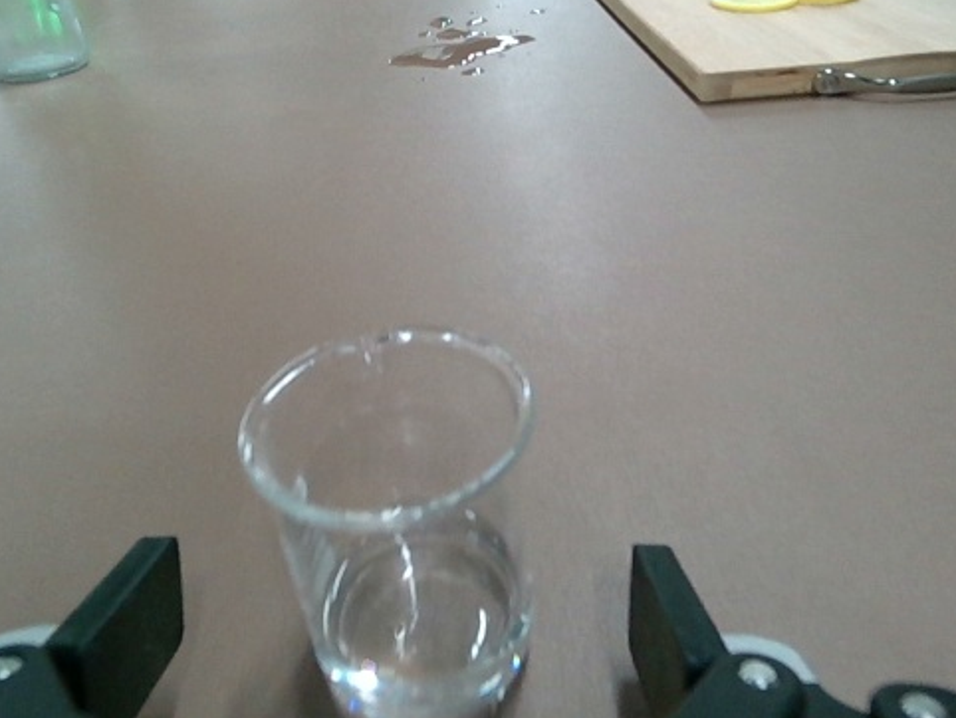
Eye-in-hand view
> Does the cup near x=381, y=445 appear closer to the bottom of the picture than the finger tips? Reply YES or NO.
NO.
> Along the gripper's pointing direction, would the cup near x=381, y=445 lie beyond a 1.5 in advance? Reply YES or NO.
NO.
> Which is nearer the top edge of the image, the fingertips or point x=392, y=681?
The fingertips.
